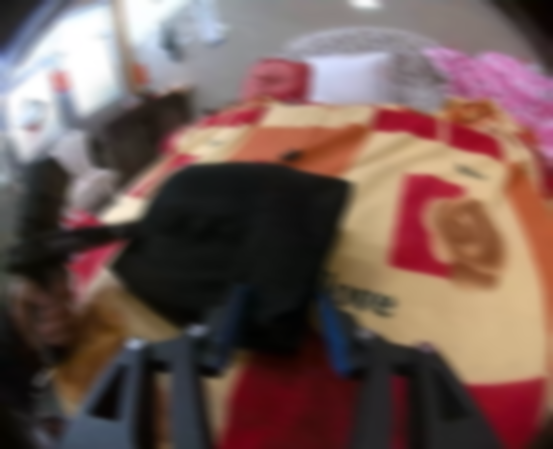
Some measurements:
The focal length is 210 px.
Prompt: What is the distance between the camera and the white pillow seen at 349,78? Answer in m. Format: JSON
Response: {"answer_m": 0.654}

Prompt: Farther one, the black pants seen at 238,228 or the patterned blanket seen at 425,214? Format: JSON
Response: {"answer": "patterned blanket"}

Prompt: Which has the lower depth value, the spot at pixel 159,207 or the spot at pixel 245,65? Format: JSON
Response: {"answer": "spot at pixel 159,207"}

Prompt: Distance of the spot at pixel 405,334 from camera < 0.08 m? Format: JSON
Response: {"answer": false}

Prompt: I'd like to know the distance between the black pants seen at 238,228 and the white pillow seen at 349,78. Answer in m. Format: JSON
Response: {"answer_m": 0.877}

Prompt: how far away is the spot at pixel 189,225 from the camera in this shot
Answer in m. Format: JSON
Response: {"answer_m": 0.155}

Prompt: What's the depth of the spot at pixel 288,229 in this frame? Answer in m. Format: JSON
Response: {"answer_m": 0.132}

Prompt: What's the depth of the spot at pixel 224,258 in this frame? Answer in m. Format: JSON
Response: {"answer_m": 0.136}

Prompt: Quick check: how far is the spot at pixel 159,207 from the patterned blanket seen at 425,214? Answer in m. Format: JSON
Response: {"answer_m": 0.256}

